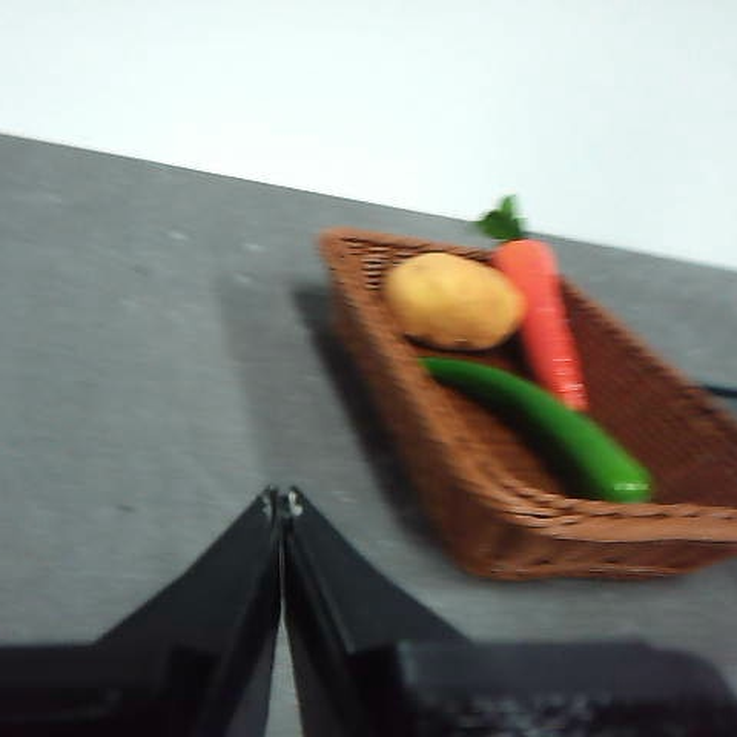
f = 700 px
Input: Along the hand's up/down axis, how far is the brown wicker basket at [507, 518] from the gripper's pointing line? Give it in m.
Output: 0.073 meters down
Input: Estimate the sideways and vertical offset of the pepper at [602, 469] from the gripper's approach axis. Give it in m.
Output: 0.156 meters to the right, 0.092 meters down
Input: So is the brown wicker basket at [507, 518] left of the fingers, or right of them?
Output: Right
